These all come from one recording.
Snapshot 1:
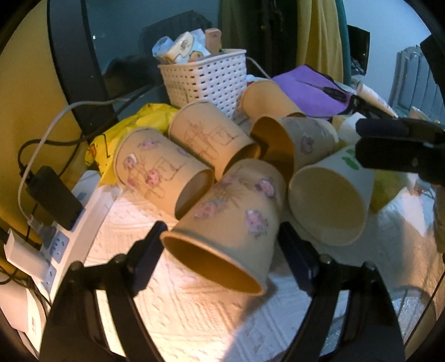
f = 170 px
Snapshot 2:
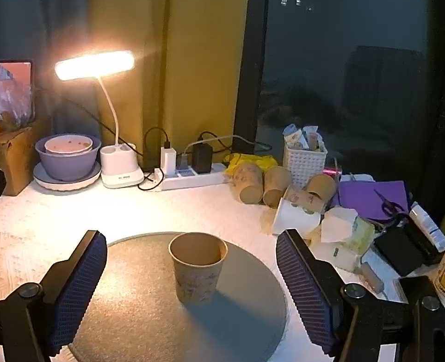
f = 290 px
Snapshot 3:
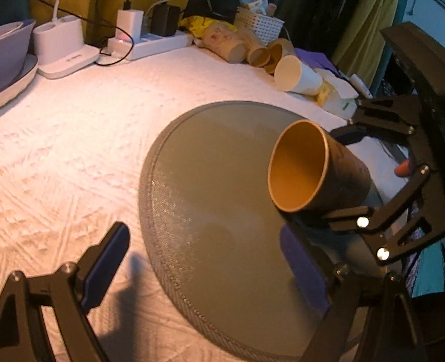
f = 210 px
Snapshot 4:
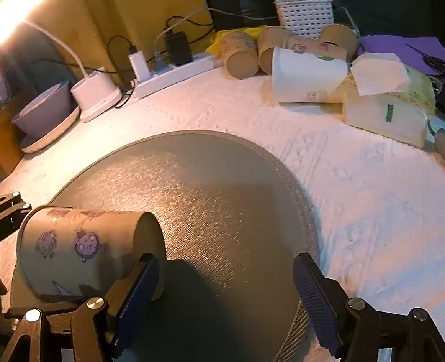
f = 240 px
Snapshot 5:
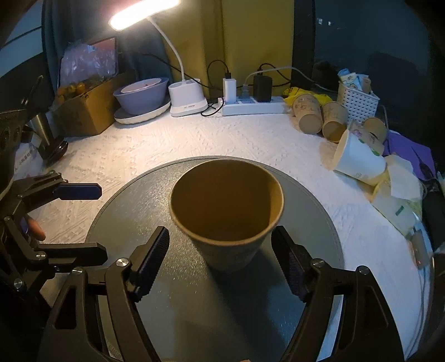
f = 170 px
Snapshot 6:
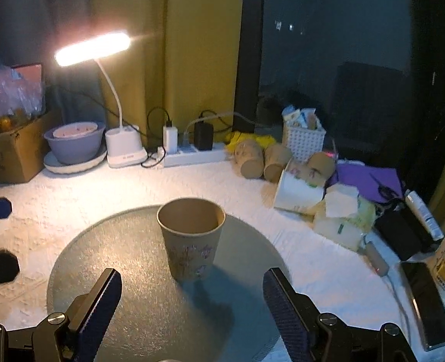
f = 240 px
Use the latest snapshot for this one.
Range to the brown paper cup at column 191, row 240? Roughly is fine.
222 mm
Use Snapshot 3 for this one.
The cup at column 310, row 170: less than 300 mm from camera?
yes
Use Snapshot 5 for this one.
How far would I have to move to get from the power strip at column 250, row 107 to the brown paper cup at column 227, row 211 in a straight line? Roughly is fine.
319 mm
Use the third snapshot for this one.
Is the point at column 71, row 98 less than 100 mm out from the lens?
no
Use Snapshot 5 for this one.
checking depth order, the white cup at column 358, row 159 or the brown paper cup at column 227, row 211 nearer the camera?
the brown paper cup
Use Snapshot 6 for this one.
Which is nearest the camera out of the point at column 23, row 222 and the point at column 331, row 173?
the point at column 23, row 222
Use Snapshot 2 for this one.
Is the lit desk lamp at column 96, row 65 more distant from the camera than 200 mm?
yes
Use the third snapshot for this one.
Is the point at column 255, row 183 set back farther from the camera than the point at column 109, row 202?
yes
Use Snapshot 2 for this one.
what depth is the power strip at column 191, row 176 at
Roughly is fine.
683 mm
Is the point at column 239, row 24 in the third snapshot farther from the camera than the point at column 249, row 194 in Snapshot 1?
yes
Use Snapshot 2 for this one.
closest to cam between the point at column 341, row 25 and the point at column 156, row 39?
the point at column 156, row 39
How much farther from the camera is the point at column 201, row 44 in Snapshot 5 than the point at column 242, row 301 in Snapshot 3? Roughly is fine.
208 mm
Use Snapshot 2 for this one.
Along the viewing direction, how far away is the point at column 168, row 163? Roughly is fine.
665 mm
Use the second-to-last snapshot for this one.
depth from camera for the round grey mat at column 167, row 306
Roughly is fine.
123 mm
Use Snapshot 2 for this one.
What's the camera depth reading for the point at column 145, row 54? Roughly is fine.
581 mm
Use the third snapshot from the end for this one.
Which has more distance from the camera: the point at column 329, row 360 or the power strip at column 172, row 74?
the power strip at column 172, row 74
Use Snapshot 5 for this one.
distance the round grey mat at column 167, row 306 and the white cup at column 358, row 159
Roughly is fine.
298 mm
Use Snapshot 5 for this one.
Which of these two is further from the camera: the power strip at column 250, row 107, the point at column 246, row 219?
the power strip at column 250, row 107
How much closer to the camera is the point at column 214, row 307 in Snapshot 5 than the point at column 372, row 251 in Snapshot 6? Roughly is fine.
184 mm
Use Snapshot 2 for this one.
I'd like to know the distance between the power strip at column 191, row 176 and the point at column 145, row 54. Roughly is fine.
309 mm
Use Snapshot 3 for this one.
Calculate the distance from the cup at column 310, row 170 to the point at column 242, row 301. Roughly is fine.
123 mm
